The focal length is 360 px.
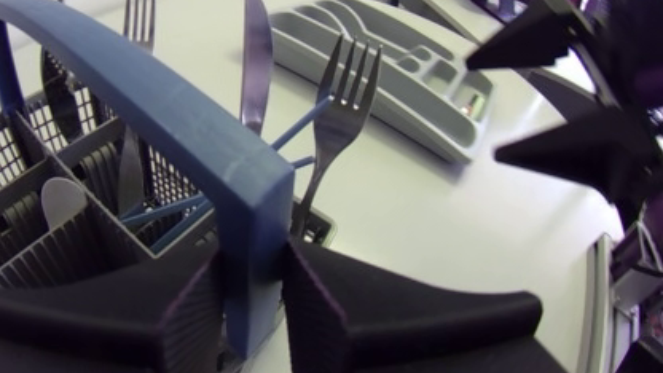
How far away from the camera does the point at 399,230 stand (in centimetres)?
35.4

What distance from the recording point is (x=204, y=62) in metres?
0.469

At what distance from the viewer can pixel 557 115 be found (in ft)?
2.234

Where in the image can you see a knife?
(255, 50)

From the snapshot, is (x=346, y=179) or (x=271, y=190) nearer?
(x=271, y=190)

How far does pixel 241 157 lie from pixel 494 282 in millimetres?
342

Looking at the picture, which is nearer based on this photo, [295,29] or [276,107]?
[276,107]

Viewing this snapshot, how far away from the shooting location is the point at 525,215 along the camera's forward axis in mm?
423

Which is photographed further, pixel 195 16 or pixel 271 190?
pixel 195 16

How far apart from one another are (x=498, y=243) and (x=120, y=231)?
370 mm

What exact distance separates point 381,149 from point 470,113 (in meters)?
0.211

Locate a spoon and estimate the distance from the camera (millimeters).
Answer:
(61, 203), 164 millimeters

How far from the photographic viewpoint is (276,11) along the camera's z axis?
1.653 ft

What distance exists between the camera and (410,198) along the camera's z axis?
1.276 feet

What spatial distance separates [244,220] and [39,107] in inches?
9.14

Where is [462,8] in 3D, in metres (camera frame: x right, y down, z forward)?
(0.482, -0.584, 1.083)

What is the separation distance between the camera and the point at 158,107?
0.072 m

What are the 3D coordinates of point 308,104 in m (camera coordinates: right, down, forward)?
(-0.028, -0.105, 0.457)

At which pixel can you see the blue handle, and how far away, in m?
(156, 91), 0.074 m

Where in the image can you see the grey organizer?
(397,50)

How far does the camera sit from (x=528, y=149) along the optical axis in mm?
169
